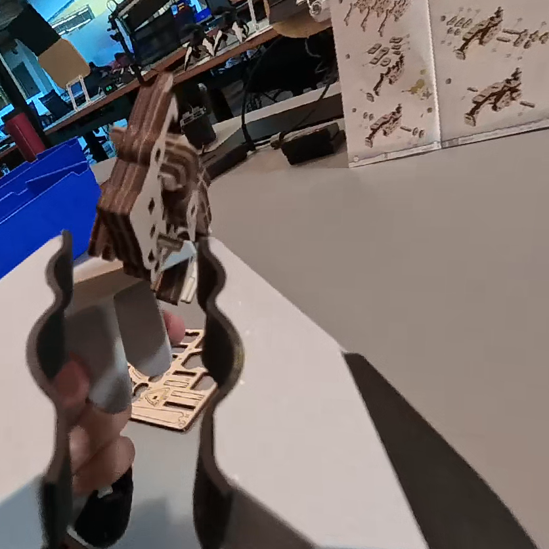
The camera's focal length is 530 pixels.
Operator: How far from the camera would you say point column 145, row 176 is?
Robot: 13.5 centimetres
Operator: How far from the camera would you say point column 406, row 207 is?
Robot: 44.4 centimetres
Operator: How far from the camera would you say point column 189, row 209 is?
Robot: 15.8 centimetres
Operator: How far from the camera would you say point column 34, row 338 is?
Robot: 8.7 centimetres
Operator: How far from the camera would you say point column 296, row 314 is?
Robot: 10.6 centimetres
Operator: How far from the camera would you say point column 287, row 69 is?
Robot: 230.1 centimetres
